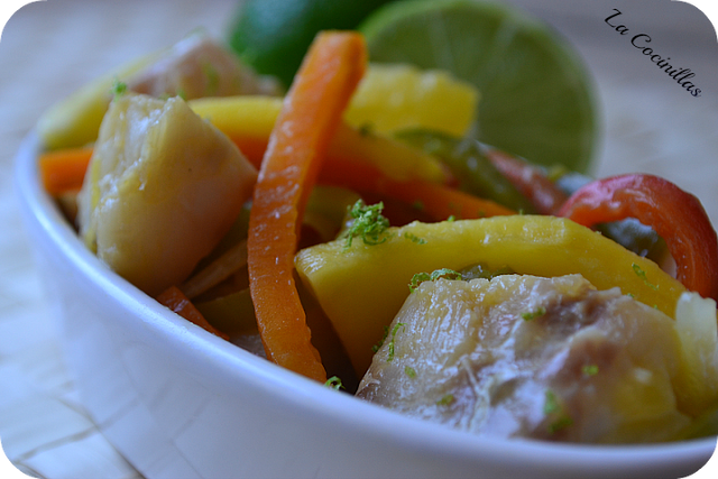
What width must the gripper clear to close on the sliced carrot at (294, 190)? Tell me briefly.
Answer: Something like 0.8 centimetres.
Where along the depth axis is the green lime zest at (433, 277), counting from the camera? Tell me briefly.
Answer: Estimated at 15.5 centimetres.
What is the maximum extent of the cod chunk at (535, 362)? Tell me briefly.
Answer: Looks like 4.4 centimetres.
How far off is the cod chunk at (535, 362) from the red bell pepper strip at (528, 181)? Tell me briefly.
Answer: Approximately 8.3 centimetres.
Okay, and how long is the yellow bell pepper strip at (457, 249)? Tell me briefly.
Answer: 5.7 centimetres.
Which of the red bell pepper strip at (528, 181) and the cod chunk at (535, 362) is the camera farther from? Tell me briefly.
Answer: The red bell pepper strip is further away.
